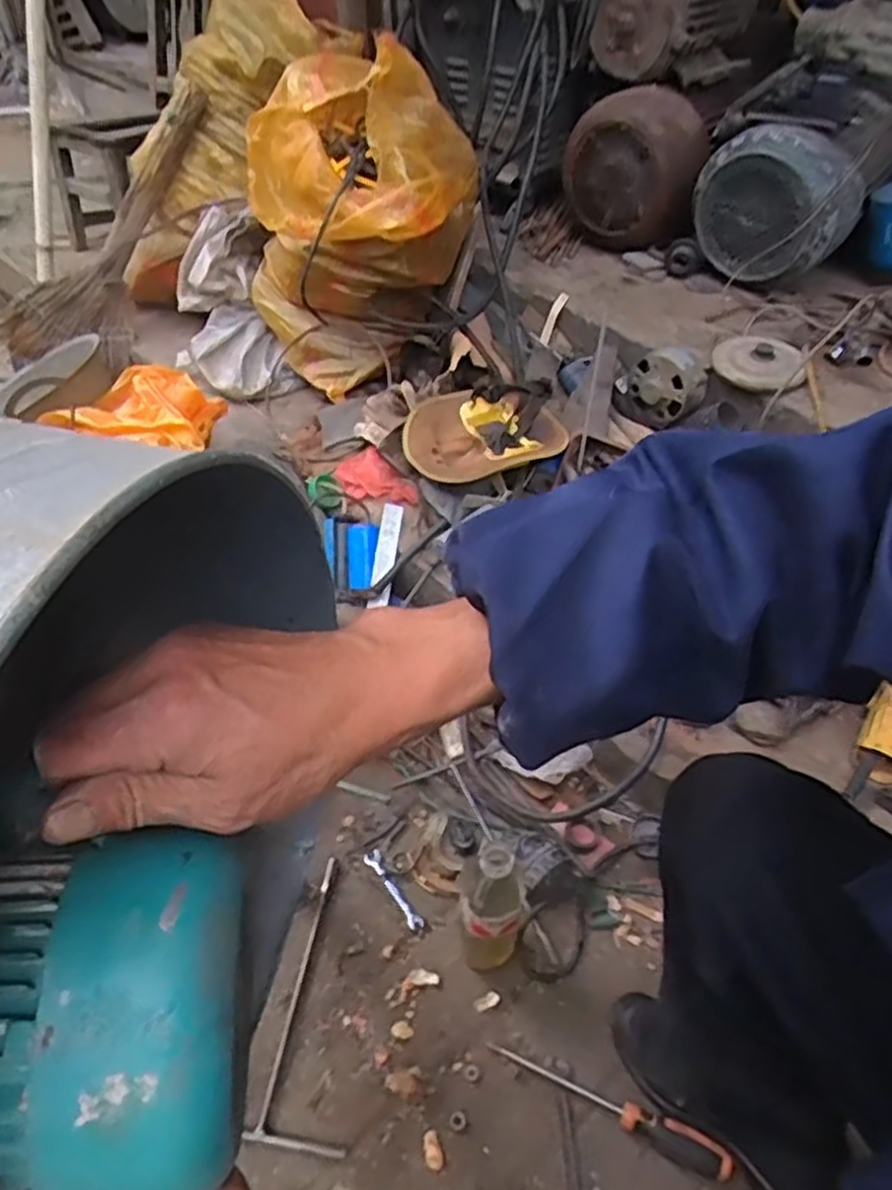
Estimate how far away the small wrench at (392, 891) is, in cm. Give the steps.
Opposite edges: (368, 852), (422, 933)
Physical size parallel to the image plane ~ 12.2 cm
Size in pixels = sqrt((422 - 368)**2 + (933 - 852)**2) = 97 px
Focal length ~ 780 px
Distance = focal length * physical size / size in pixels = 780 * 12.2 / 97 = 98.1 cm
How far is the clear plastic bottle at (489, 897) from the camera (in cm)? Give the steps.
Opposite edges: (492, 839), (492, 970)
Physical size parallel to the image plane ~ 14.3 cm
Size in pixels = 970 - 839 = 131 px
Distance = focal length * physical size / size in pixels = 780 * 14.3 / 131 = 85.1 cm
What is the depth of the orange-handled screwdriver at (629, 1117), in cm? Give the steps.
Opposite edges: (495, 1044), (731, 1181)
Physical size parallel to the image plane ~ 27.8 cm
Size in pixels = sqrt((731 - 495)**2 + (1181 - 1044)**2) = 273 px
Distance = focal length * physical size / size in pixels = 780 * 27.8 / 273 = 79.4 cm
